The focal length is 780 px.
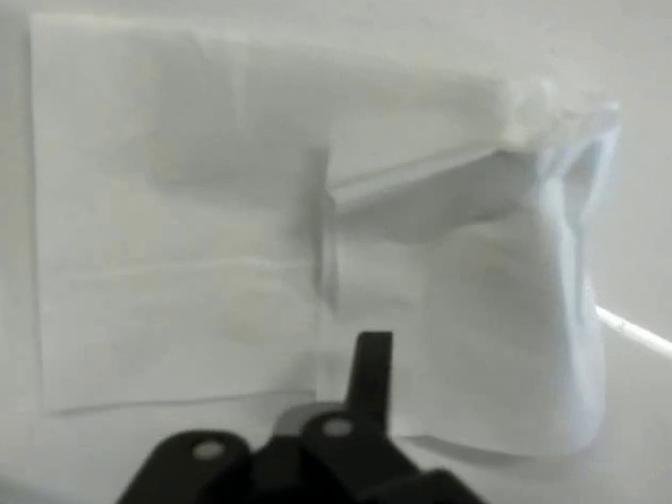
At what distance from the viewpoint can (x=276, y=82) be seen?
6.45 inches

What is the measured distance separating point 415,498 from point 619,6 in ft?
0.442

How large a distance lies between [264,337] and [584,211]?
0.084 meters

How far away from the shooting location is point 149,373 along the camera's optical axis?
179 millimetres

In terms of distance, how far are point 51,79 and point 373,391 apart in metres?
0.082

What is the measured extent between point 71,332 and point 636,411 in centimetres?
15.2

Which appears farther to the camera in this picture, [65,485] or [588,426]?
[588,426]

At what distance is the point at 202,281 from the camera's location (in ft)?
0.576

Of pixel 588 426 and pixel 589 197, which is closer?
pixel 589 197

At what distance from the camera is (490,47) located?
0.175 m

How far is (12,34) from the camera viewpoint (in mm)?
151

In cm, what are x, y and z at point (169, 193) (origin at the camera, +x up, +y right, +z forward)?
(1.2, -3.4, 16.7)

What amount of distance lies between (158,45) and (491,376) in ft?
0.365

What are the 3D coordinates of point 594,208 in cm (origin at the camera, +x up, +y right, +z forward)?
(1.1, 6.6, 19.4)

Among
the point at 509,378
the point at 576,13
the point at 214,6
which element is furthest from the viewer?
the point at 509,378

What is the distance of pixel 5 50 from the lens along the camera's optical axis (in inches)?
5.96

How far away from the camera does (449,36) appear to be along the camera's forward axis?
6.79 inches

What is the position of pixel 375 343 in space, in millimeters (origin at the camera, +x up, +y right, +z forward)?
(-18, 8, 153)

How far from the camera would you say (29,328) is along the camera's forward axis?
0.556 ft

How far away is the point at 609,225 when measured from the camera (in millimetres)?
196

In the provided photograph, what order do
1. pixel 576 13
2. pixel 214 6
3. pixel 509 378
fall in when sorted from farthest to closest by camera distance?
pixel 509 378 → pixel 576 13 → pixel 214 6

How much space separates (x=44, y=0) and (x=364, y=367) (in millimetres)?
89

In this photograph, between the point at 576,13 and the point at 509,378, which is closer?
the point at 576,13
